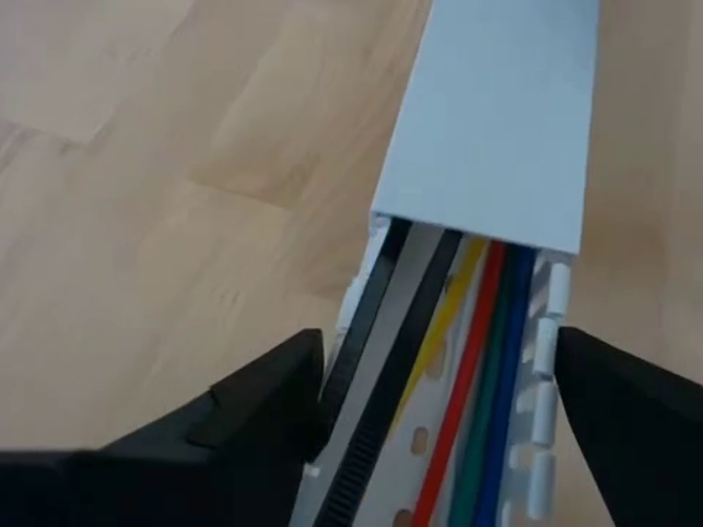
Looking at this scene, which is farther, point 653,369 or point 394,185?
point 394,185

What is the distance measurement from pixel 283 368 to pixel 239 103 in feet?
0.470

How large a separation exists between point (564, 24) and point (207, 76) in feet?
0.463

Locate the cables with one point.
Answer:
(467, 365)

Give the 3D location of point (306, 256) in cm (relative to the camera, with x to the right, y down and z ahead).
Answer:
(-1.5, -0.2, 16.7)

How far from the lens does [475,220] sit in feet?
0.360

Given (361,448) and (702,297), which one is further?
(702,297)

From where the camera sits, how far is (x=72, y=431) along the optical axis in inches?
5.86

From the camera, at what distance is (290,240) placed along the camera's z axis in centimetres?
16.9

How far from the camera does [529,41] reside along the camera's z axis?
12.6cm

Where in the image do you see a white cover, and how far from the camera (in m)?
[500, 132], 0.117 m

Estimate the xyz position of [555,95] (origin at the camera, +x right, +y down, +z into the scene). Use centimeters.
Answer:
(5.4, -4.4, 12.0)

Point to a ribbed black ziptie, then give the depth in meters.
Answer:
(352, 472), 0.094 meters

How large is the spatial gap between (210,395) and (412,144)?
7.6 cm

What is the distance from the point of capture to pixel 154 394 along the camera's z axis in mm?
151

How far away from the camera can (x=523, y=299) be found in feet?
0.392

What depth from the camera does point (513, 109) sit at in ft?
0.392

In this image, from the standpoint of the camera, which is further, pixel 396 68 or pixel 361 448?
pixel 396 68

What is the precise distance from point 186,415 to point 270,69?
0.169 meters

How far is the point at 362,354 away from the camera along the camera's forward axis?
10.7cm
